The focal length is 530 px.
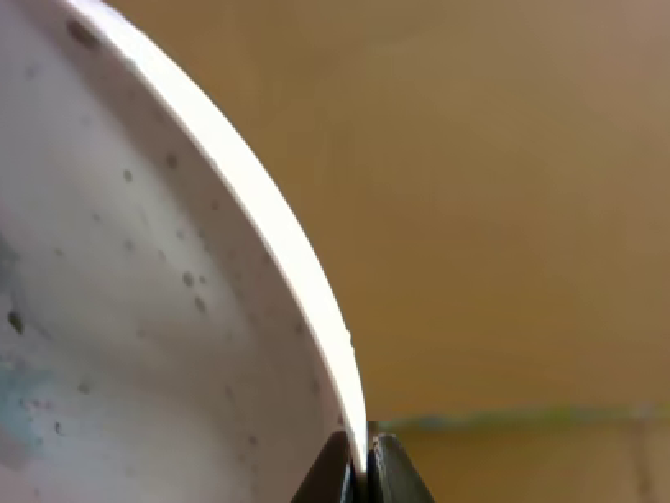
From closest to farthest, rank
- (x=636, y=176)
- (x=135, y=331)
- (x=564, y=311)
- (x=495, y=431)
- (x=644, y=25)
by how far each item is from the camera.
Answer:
(x=135, y=331) → (x=644, y=25) → (x=636, y=176) → (x=564, y=311) → (x=495, y=431)

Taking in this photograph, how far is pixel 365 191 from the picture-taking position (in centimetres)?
60.1

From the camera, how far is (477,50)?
47.9cm

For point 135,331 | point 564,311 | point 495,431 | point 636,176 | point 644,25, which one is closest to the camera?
point 135,331

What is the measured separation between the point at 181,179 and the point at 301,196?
20.19 inches

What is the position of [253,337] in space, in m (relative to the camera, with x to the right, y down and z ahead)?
(-0.017, 0.018, 0.114)

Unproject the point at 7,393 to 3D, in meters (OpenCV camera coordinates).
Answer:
(-0.093, 0.040, 0.154)

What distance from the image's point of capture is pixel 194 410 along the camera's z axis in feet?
0.424

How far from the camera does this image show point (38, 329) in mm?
140

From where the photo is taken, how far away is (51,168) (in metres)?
0.120

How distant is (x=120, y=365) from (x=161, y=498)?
0.040 metres

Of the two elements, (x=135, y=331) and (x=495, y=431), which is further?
(x=495, y=431)

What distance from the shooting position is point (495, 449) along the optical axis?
0.814 meters

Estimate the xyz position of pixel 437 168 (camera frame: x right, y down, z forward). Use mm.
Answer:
(110, -88, 566)

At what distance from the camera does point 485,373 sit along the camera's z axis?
30.33 inches

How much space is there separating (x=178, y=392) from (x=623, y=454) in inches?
31.54

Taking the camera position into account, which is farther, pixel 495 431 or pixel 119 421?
pixel 495 431

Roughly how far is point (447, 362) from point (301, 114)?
1.378ft

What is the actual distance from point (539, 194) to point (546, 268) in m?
0.109

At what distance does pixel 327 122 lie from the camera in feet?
1.818

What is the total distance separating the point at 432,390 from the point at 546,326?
0.214 metres

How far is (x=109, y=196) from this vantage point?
117mm

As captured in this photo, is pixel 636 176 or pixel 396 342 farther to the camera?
pixel 396 342
